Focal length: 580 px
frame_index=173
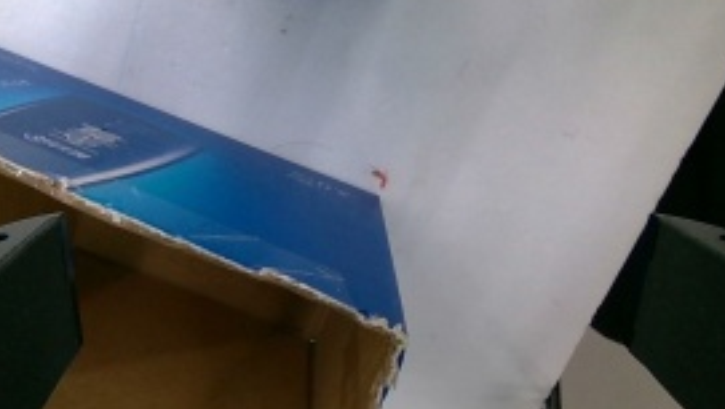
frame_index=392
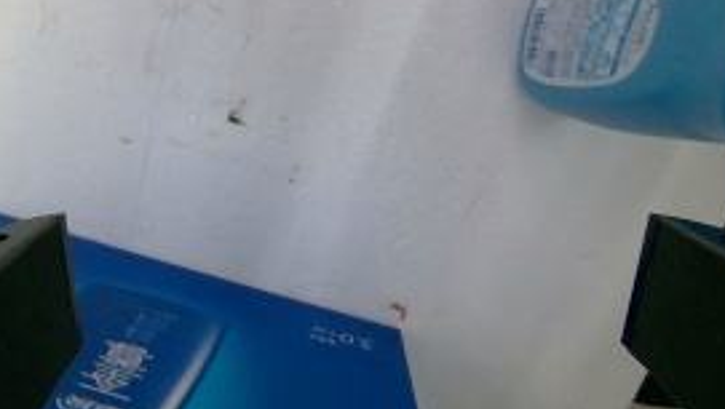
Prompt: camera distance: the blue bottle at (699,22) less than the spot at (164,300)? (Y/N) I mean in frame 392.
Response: Y

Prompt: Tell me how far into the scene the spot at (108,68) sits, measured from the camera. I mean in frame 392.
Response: roughly 27.5 centimetres

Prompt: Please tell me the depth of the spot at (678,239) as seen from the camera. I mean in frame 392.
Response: roughly 9.4 centimetres

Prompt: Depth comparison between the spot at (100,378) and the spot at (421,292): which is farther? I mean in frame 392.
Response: the spot at (421,292)

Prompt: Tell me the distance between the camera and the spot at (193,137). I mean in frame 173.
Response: roughly 27.5 centimetres

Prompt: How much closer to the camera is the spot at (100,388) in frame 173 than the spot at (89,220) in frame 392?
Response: 7.3 centimetres

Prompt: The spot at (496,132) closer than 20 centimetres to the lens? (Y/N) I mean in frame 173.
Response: N

